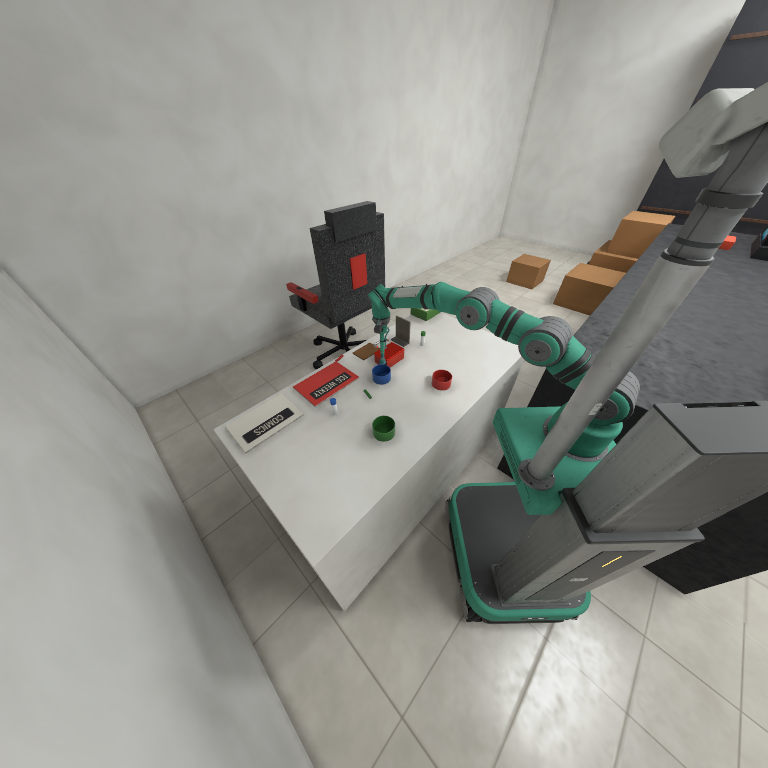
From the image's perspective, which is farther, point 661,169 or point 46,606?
point 661,169

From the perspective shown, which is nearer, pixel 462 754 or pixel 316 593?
pixel 462 754

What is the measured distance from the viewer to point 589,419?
0.55 metres

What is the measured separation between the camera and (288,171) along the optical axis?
88.33 inches

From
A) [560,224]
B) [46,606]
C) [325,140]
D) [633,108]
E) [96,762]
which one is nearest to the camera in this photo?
[96,762]

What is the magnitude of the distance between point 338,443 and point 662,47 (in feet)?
18.23

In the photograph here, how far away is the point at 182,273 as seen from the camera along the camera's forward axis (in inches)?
80.99

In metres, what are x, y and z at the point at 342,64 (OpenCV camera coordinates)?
(-0.322, -2.475, 2.165)

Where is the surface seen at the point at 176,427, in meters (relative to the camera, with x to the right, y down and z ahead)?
(-1.560, 0.327, 2.101)

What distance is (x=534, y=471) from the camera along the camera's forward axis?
2.338ft

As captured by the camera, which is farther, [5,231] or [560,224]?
[560,224]

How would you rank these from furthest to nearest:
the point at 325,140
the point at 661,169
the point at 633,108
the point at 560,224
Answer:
the point at 560,224 → the point at 633,108 → the point at 661,169 → the point at 325,140

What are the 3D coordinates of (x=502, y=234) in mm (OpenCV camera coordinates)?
(2228, -2811, 5256)

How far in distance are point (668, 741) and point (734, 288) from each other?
2.30 m

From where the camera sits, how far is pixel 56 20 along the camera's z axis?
127.6cm

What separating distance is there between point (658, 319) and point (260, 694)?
5.074 ft

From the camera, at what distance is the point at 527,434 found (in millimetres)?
844

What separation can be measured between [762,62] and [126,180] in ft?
16.93

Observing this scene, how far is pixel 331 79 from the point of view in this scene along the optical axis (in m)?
2.16

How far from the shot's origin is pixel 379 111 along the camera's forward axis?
2.55 m

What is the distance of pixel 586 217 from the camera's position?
4297 mm

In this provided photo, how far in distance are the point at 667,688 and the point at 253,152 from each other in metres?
3.65

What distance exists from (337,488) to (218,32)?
264.2 cm
